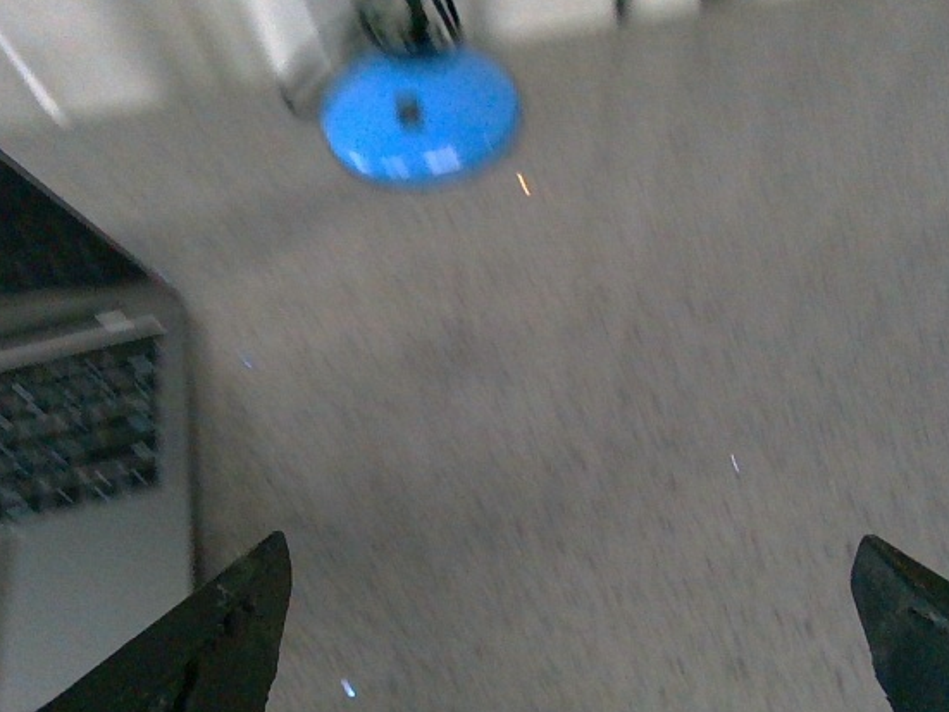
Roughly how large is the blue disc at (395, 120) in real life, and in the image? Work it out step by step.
Real size ≈ 13.4 cm
Edge pixels: (322, 126), (516, 111)
Size in pixels = √((516 - 322)² + (126 - 111)²) = 195 px
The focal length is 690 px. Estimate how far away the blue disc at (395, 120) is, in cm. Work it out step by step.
Distance from the camera = focal length · real size / size in pixels = 690 · 13.4 / 195 = 47.4 cm
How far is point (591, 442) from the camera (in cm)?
34.8
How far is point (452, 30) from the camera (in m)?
0.471
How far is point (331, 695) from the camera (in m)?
0.293
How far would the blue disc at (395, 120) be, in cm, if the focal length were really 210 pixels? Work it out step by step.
Distance from the camera = focal length · real size / size in pixels = 210 · 13.4 / 195 = 14.4 cm
